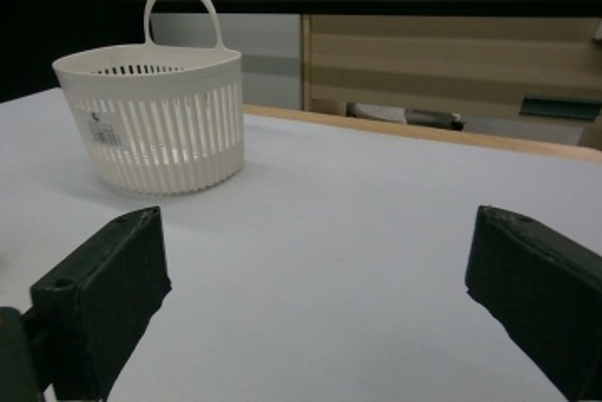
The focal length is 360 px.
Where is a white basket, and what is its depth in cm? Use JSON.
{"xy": [154, 96], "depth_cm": 25.5}
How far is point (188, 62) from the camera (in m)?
0.351
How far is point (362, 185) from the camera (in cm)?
31.1
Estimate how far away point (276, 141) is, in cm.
40.0
